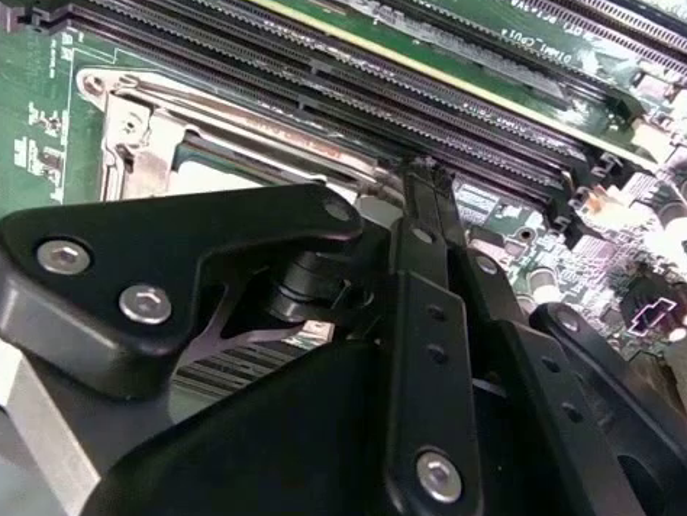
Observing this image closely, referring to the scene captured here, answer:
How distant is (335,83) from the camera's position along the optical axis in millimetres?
140

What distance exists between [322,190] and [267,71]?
0.04 metres

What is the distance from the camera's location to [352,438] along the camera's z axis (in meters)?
0.07

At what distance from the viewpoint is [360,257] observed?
113 mm

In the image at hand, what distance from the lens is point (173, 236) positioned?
8.7cm

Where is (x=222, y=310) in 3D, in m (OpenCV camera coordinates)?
(-0.021, 0.009, 0.101)

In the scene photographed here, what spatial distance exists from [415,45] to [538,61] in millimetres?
36

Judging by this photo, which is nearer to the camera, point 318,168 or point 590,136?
point 590,136

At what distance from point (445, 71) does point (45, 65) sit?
0.11m

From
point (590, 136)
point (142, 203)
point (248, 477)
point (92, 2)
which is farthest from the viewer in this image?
point (92, 2)

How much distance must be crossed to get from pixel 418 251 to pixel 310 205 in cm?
2.3

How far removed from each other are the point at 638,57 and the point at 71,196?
0.16m

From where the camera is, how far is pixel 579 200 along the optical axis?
0.455ft

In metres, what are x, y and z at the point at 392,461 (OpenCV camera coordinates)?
(0.005, 0.022, 0.063)

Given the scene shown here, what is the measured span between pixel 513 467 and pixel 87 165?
0.14 meters

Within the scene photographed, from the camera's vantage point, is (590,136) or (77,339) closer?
(77,339)

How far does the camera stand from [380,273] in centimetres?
11.3

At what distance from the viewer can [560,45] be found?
5.10 inches

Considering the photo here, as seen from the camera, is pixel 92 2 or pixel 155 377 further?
pixel 92 2

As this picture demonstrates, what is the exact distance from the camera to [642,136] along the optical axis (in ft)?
0.40

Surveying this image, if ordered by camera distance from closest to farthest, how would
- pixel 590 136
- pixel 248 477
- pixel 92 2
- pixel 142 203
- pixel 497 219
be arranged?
pixel 248 477
pixel 142 203
pixel 590 136
pixel 92 2
pixel 497 219

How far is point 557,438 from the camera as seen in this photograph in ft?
0.25

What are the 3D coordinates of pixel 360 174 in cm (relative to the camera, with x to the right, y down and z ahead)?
(0.5, -2.3, 15.7)
